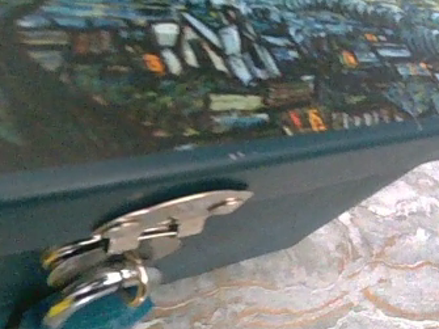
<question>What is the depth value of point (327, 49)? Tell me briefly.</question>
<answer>Close to 8.4 centimeters.</answer>
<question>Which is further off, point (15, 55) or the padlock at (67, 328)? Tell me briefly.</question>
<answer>The padlock at (67, 328), it's more distant.</answer>
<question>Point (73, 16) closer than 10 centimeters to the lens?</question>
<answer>yes</answer>
